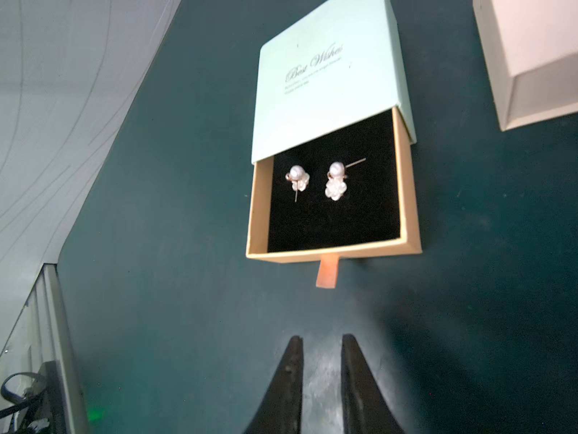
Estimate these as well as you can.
Distance from the fingertips to the earring at (296, 175): 3 inches.
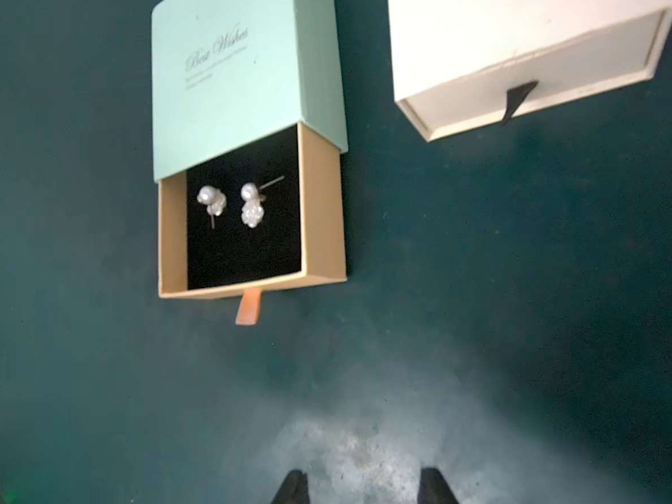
Distance from the fingertips to the earring at (209, 197): 6 inches.
